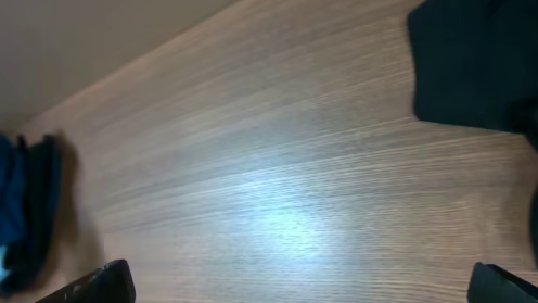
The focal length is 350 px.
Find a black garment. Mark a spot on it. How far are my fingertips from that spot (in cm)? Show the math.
Where the fingertips would meet: pixel (308, 279), depth ≈ 9.5 cm
Black garment: pixel (26, 253), depth ≈ 59.8 cm
Forward = object depth − fingertip depth = 59.8 − 9.5 = 50.3 cm
Right of the fingertips ≈ -48.5 cm
Down from the fingertips ≈ 14.3 cm
Distance = √(forward² + right² + down²) = √(50.3² + (-48.5)² + 14.3²) = 71.3 cm
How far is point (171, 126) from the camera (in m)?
0.50
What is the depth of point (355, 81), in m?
0.34
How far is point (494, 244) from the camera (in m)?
0.26
